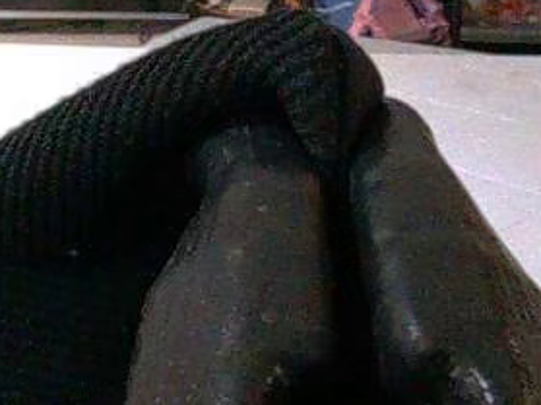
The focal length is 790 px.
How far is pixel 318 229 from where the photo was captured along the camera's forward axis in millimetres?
72

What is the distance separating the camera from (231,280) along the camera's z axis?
0.064m

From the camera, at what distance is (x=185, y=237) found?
0.079 metres

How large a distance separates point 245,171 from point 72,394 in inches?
1.39

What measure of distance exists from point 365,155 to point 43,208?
0.038m

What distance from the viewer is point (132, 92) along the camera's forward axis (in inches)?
3.48

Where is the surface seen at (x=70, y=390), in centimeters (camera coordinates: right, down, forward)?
(-2.3, 2.2, 9.4)

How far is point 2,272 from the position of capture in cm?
9.4

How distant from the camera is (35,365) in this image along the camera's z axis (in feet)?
0.309

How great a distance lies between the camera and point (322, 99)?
8.4 centimetres

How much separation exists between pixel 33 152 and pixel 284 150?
0.099 feet

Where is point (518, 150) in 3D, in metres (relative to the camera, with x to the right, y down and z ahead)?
(0.176, -0.038, 0.562)

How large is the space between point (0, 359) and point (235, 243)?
0.041 metres

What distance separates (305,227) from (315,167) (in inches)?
0.51

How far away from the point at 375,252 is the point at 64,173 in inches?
1.54

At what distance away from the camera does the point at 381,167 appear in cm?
8.1

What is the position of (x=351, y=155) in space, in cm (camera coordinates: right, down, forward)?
(0.9, -0.5, 8.5)

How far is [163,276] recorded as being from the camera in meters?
0.074
